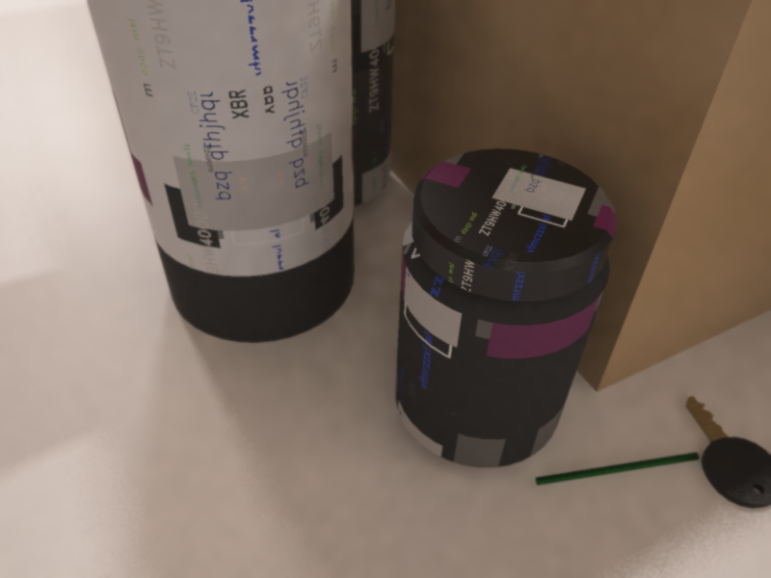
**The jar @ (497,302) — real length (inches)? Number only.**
4.4

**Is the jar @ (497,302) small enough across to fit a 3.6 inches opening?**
Yes.

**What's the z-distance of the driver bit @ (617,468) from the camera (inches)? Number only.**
9.7

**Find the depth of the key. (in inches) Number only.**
9.8

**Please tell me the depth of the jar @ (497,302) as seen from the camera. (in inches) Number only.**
7.4

